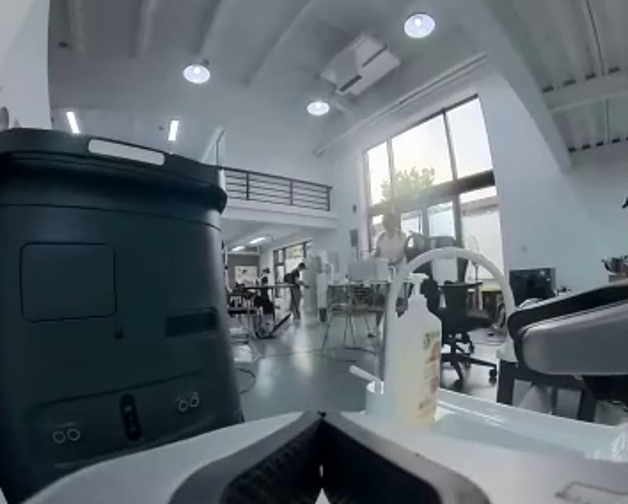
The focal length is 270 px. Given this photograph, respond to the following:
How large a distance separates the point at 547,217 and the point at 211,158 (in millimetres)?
6333

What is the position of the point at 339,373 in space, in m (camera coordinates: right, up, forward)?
(0.227, -1.059, 2.178)

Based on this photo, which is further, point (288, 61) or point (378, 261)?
point (288, 61)

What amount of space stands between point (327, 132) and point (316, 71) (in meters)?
1.693

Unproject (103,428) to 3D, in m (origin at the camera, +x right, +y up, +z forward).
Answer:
(-0.363, -0.290, 0.327)

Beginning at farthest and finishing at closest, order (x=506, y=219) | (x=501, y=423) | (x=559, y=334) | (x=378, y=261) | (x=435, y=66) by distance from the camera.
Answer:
1. (x=435, y=66)
2. (x=506, y=219)
3. (x=378, y=261)
4. (x=501, y=423)
5. (x=559, y=334)

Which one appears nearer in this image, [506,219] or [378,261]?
[378,261]

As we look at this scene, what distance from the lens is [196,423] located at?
461mm

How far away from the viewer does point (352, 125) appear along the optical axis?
6.097 meters

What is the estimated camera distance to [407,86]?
4.901m

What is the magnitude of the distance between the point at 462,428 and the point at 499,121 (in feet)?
17.072

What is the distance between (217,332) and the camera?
0.555 m

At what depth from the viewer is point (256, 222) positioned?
5.899 m

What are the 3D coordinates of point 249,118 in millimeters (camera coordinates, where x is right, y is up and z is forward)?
(-1408, 2972, 5610)

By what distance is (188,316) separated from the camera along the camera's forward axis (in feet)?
1.641

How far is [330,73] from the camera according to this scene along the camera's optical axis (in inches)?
198.97

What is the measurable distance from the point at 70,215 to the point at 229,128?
19.064ft

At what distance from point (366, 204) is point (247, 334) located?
170.46 inches

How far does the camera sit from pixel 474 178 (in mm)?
4621

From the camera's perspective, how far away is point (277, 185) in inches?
240.33

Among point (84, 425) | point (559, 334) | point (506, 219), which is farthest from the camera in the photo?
point (506, 219)

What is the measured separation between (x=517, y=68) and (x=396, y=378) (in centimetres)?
251.0
